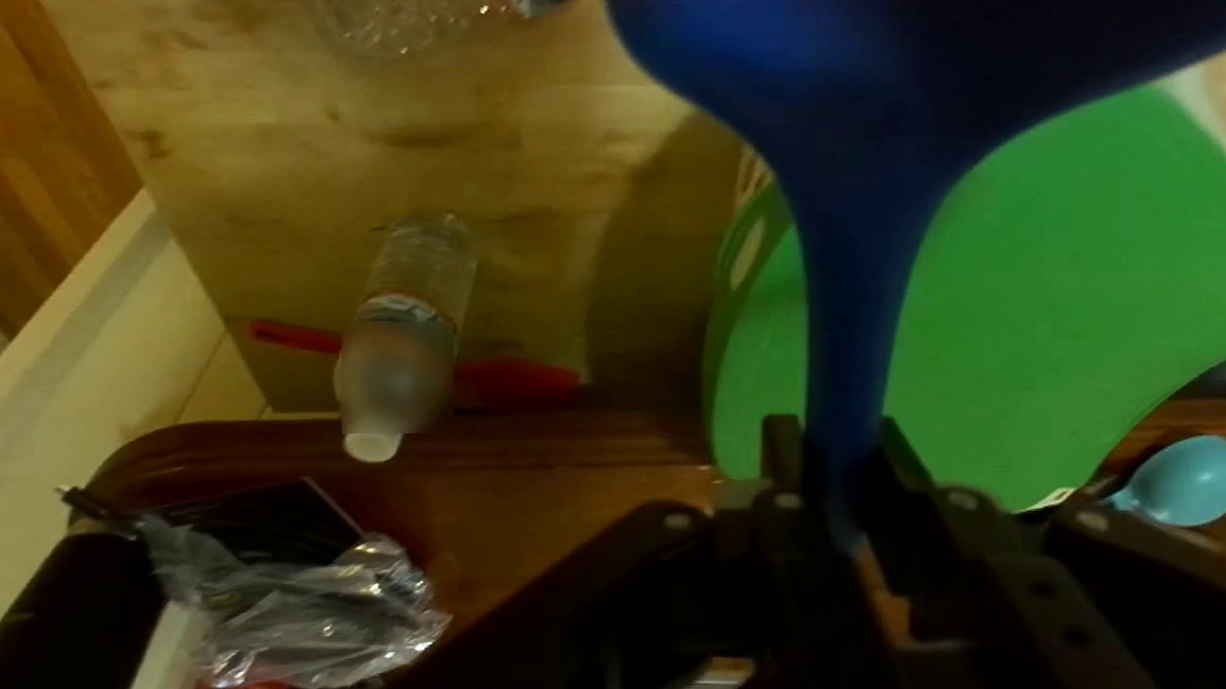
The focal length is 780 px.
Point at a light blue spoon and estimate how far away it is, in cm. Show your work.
Pixel: (1189, 482)
Edge pixels: (1154, 454), (1197, 526)
Apparent span = sqrt((1197 - 1154)^2 + (526 - 454)^2) = 84 px
Real span ≈ 5.9 cm
Distance = focal length * real span / apparent span = 780 * 5.9 / 84 = 54.8 cm
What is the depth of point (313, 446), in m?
0.52
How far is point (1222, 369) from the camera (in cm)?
63.8
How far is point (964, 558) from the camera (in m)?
0.11
